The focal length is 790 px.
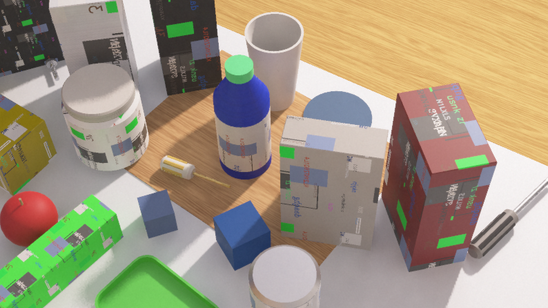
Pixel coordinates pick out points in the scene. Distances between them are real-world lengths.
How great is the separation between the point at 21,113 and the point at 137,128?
135mm

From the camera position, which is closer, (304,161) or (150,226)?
(304,161)

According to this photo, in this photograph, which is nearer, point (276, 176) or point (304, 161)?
point (304, 161)

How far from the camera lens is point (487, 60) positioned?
2069 millimetres

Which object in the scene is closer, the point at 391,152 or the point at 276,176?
the point at 391,152

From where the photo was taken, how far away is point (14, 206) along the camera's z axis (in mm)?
849

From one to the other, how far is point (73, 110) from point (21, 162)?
99 millimetres

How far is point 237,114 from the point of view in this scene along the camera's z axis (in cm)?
84.5

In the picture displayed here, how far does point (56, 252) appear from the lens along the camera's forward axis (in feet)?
2.697

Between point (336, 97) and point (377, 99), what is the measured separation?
0.053 m

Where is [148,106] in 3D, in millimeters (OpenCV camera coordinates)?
(-159, -60, 1009)

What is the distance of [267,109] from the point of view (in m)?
0.864

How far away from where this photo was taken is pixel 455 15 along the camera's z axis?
2176 mm

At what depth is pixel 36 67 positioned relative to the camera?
105.4 cm

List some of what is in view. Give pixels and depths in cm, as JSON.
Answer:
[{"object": "box", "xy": [92, 23], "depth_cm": 88.1}, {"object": "bottle", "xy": [242, 120], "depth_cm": 84.9}, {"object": "can", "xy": [284, 288], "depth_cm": 70.9}, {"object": "cube", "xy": [241, 234], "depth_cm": 83.4}]

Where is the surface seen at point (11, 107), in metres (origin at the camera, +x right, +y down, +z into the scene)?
(-0.305, -0.054, 0.922)

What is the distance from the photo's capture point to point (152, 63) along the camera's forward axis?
1.056m

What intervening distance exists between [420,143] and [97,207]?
13.93 inches
